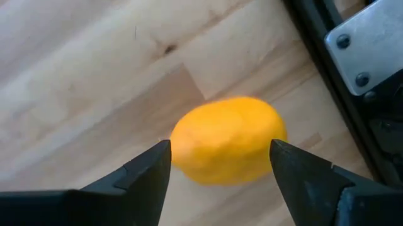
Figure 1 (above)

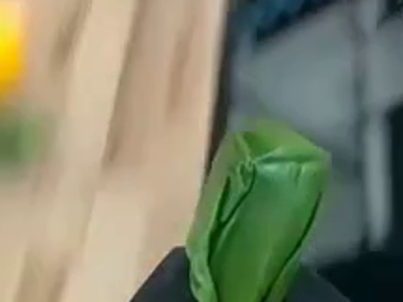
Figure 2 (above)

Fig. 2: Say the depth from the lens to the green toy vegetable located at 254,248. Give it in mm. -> Depth: 84 mm.
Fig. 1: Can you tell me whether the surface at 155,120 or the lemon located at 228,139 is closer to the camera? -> It's the lemon located at 228,139.
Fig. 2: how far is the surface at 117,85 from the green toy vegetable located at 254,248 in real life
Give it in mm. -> approx 383 mm
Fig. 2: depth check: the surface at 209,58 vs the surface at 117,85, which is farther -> My answer is the surface at 209,58.
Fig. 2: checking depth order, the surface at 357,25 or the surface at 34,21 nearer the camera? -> Should be the surface at 34,21.
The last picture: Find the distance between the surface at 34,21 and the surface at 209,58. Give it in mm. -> My estimate is 172 mm.
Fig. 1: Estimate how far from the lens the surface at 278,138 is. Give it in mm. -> Around 138 mm.
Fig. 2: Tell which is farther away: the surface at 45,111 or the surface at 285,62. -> That's the surface at 285,62.
